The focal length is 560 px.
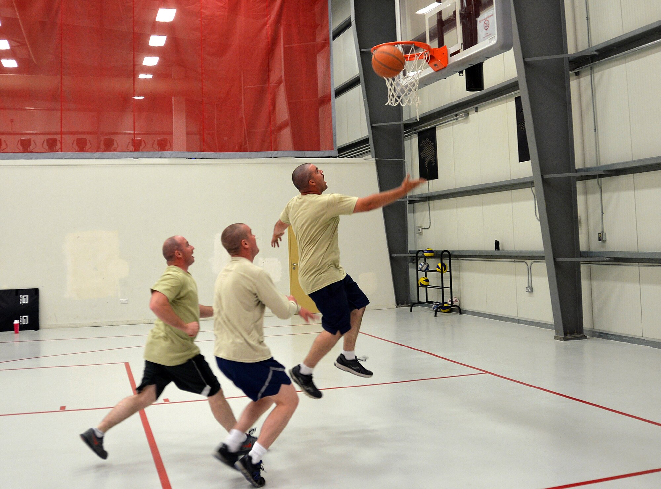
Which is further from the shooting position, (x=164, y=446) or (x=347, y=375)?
(x=347, y=375)

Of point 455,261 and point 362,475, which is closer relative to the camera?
point 362,475

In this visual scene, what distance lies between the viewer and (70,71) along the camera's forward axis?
1331cm

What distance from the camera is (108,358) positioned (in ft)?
30.3

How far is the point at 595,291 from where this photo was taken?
31.3 ft

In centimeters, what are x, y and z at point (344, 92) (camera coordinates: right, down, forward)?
(46, -494, 1839)

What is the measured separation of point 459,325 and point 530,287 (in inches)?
63.3

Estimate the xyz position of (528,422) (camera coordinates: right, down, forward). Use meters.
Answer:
(1.83, 1.64, 5.20)

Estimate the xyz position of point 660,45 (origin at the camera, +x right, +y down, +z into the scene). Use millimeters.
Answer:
(4778, -2886, 8172)

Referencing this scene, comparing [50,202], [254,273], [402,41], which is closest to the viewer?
[254,273]

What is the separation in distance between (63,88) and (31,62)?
0.89 metres

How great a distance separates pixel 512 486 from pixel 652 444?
5.10 feet

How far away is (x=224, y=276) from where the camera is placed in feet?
12.8

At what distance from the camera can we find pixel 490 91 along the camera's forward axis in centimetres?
1163

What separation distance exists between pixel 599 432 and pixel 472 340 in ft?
16.2

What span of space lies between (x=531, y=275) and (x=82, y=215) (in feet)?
33.0

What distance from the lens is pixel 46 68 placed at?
13211 mm

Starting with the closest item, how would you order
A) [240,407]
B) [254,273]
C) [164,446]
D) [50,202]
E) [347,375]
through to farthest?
1. [254,273]
2. [164,446]
3. [240,407]
4. [347,375]
5. [50,202]

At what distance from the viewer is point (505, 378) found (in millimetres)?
6930

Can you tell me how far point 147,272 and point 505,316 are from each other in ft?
27.0

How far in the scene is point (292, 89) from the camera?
575 inches

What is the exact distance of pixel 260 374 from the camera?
12.6 feet

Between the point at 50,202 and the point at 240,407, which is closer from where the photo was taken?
the point at 240,407
